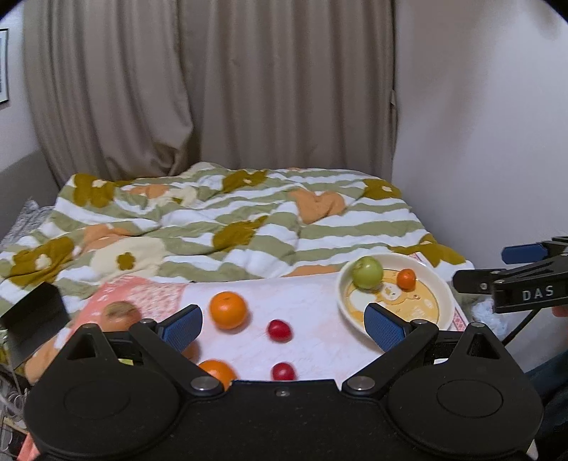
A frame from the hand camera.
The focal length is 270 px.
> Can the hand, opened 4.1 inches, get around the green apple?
Yes.
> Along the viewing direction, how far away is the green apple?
Roughly 16.1 inches from the viewpoint.
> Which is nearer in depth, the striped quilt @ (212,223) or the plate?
Pretty sure it's the plate.
